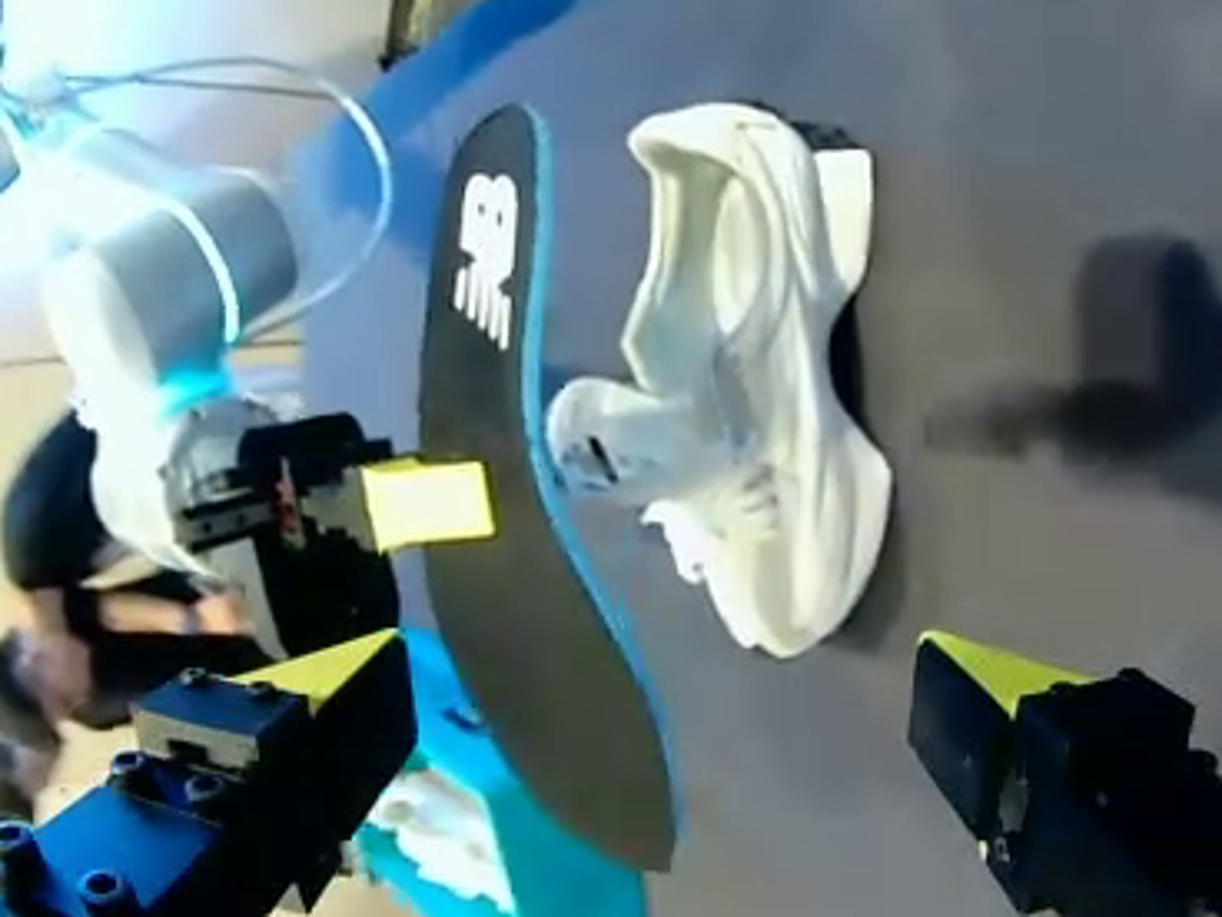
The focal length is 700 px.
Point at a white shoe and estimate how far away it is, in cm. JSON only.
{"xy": [732, 443], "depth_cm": 30.7}
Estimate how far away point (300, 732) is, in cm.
6.9
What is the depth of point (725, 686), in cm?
44.9
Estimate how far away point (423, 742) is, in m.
0.490
